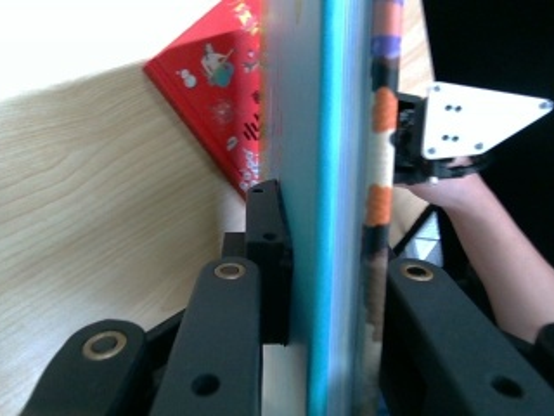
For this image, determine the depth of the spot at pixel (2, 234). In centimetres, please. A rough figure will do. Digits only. 21
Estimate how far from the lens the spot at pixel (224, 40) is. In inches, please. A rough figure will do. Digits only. 11
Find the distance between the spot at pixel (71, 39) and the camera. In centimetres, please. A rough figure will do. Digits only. 23
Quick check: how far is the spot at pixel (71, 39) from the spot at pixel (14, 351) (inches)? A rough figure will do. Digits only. 8
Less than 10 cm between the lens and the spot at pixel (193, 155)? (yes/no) no
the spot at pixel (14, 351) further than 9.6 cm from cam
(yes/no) yes
